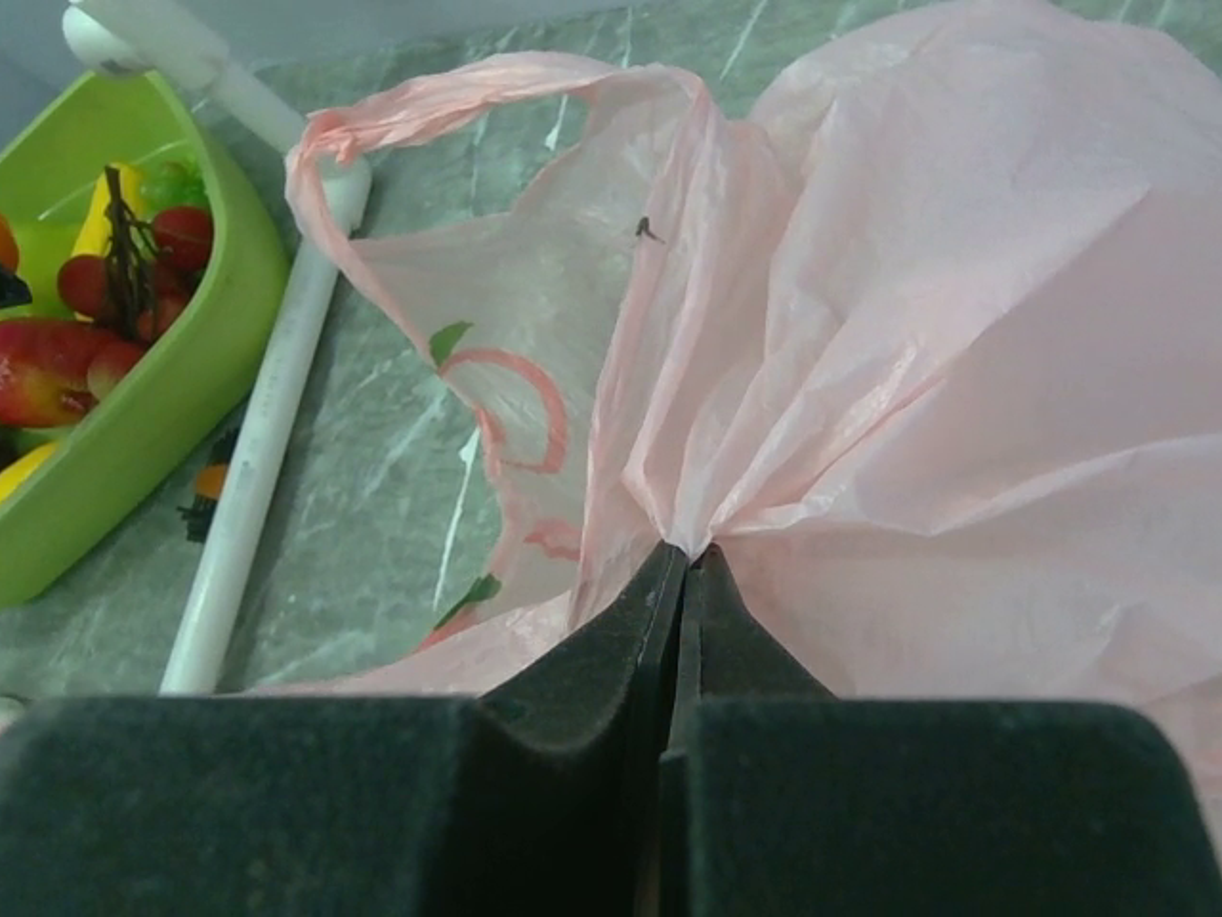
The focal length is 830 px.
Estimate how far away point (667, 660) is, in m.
0.09
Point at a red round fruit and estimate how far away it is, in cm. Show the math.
Position in the image: (184, 228)
Opposite edges: (182, 207), (182, 270)
Size in pixels = 270 − 207 = 63 px
Real size ≈ 3.7 cm
Distance = focal length × real size ÷ size in pixels = 830 × 3.7 ÷ 63 = 48.7 cm
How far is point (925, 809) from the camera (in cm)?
3.1
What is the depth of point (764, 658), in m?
0.09
